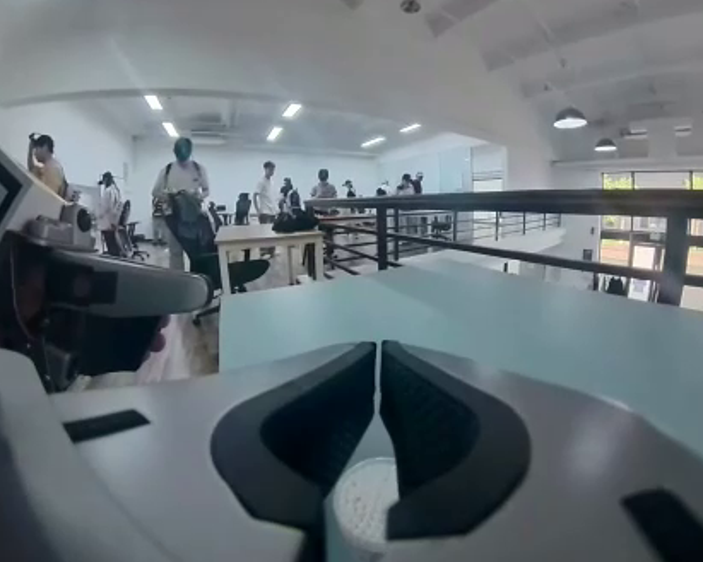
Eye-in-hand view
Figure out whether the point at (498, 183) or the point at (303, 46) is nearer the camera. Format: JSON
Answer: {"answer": "point at (303, 46)"}
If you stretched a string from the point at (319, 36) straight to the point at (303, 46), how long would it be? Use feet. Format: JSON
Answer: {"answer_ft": 0.9}
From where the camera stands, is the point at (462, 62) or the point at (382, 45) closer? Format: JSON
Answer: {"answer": "point at (382, 45)"}
